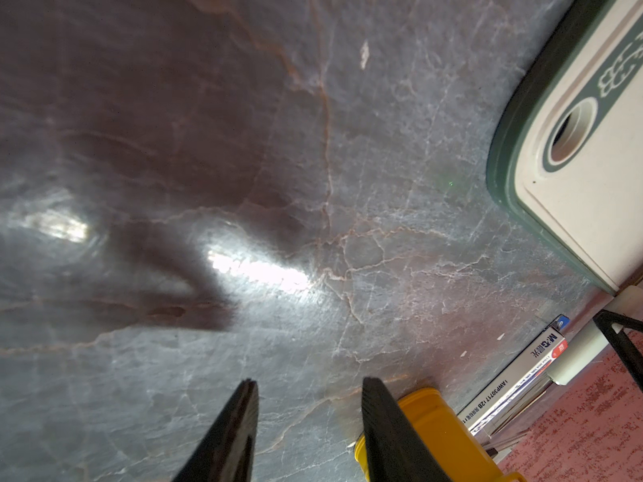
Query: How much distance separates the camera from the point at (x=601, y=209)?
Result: ~18.3 cm
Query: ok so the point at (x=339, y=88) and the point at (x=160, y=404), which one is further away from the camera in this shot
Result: the point at (x=160, y=404)
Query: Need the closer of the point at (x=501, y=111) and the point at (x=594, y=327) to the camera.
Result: the point at (x=501, y=111)
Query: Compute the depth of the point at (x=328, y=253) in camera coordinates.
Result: ~10.8 cm
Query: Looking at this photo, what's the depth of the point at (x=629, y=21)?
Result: ~10.5 cm
